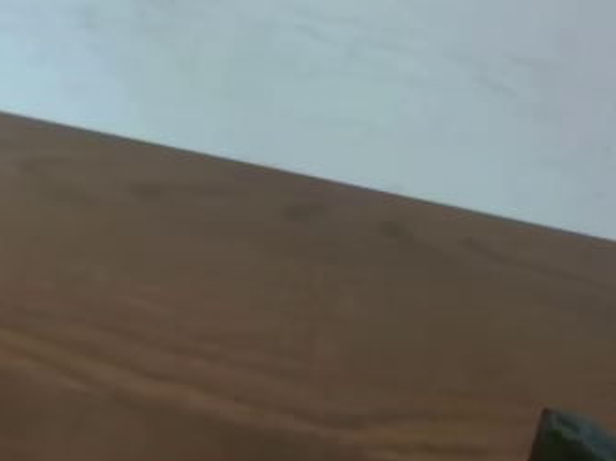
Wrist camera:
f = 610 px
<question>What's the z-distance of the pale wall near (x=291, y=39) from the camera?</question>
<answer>559 mm.</answer>
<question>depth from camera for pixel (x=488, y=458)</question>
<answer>340 mm.</answer>
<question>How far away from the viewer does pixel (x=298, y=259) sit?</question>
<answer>473 mm.</answer>
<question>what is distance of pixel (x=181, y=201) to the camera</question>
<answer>512 mm.</answer>
